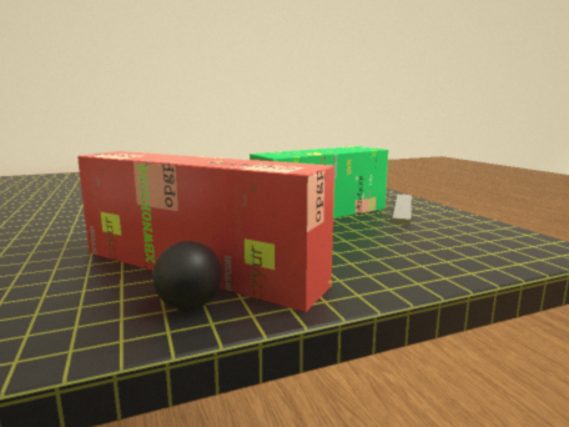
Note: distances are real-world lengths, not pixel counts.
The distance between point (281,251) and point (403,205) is 28.6 centimeters.
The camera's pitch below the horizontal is 15°.
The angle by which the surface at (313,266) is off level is 90°.
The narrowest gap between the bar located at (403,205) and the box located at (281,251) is 17.9 centimeters.
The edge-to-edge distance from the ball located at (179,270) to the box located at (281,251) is 0.7 centimeters.
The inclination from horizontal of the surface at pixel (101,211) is 90°.
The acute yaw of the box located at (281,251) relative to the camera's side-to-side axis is 28°.
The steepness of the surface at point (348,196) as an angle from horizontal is 90°.
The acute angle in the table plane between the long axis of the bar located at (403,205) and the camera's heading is 18°.
